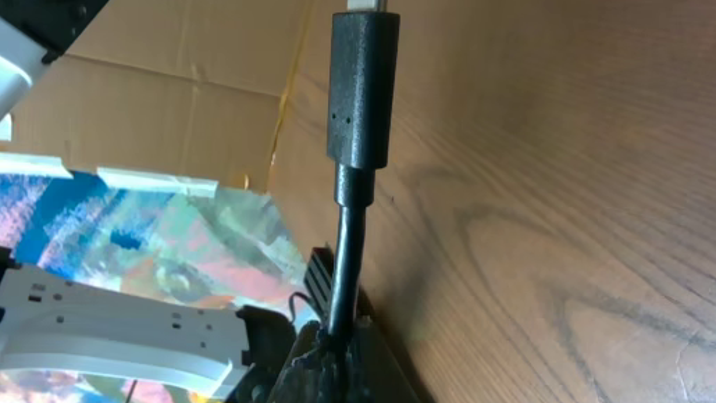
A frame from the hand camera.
more remote of the spot at pixel [134, 327] and the spot at pixel [472, 64]	the spot at pixel [472, 64]
the spot at pixel [252, 196] distance to camera	0.99 metres
measured depth of the spot at pixel [0, 163]	0.75 metres
